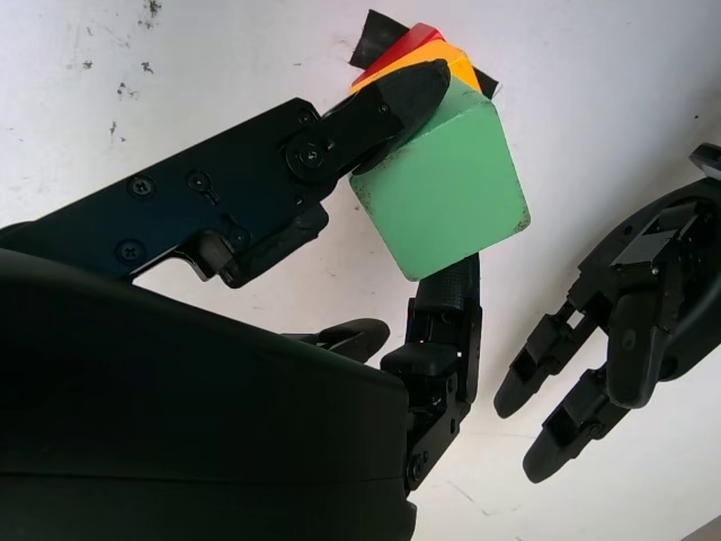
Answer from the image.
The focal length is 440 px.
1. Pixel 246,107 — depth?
25.9 centimeters from the camera.
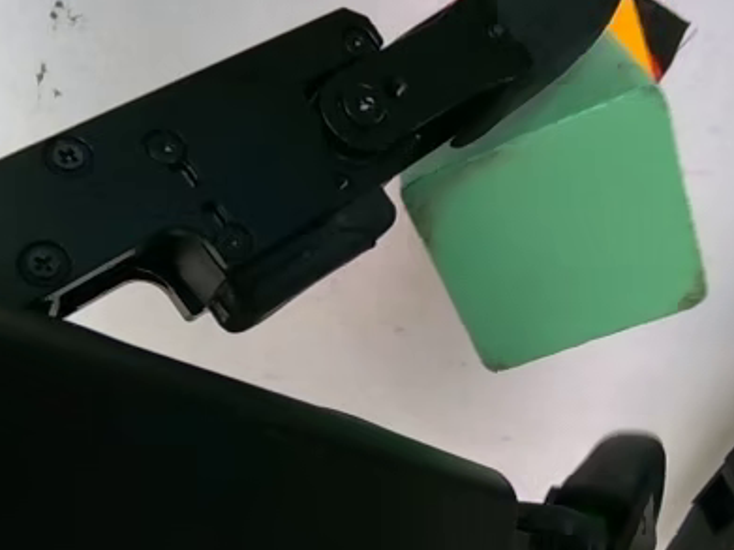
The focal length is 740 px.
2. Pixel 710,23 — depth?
25.0 centimeters from the camera.
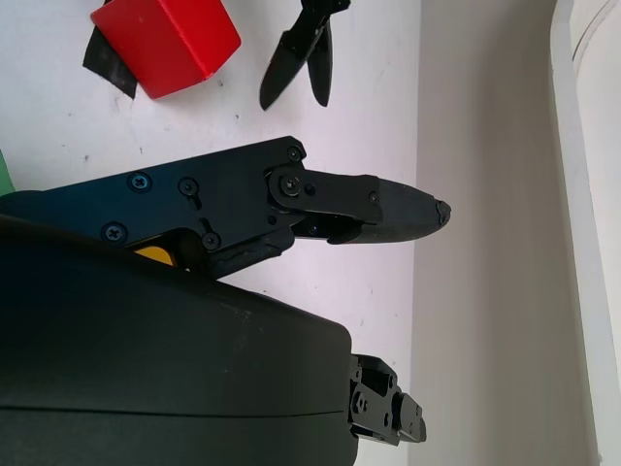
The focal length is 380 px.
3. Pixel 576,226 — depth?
66.7 centimeters from the camera.
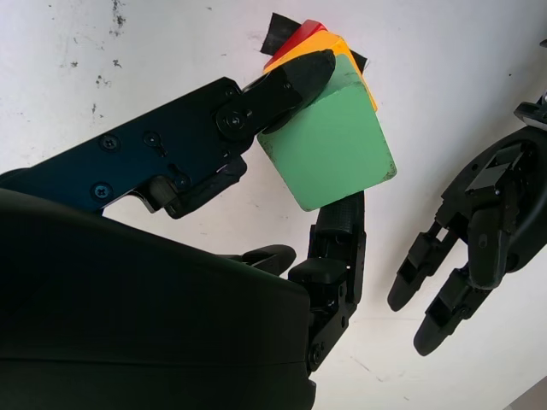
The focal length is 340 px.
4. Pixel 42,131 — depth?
27.1 centimeters from the camera.
